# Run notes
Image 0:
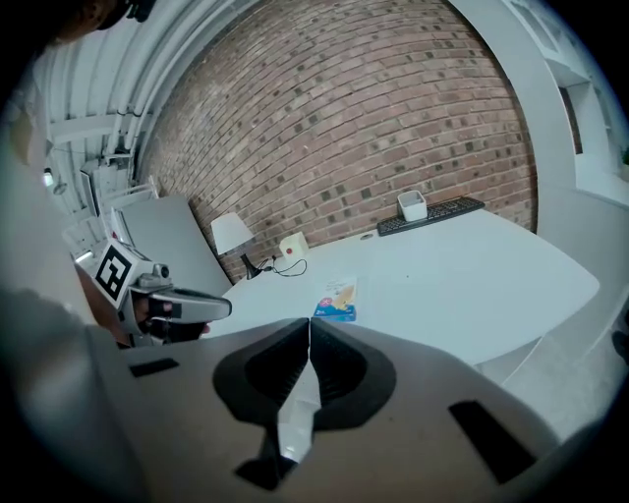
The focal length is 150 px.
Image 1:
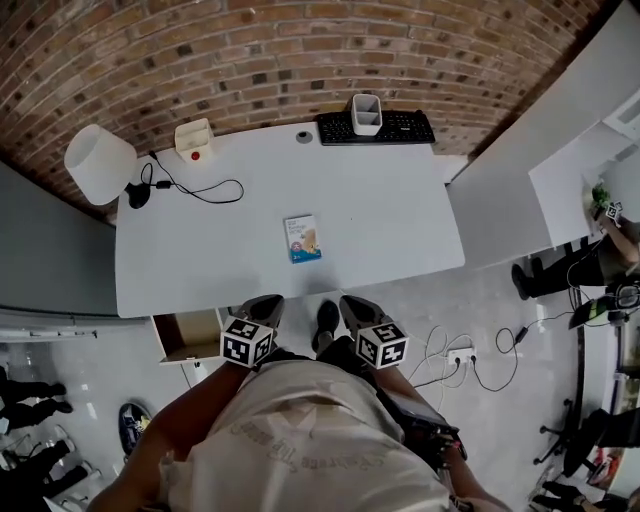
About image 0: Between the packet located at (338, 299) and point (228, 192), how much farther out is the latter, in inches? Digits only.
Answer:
21.3
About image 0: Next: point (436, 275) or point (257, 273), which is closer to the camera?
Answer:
point (436, 275)
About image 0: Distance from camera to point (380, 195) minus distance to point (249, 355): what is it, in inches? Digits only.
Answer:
22.1
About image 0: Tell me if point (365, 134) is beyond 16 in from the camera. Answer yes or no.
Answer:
yes
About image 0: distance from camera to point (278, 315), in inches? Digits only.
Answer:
15.0
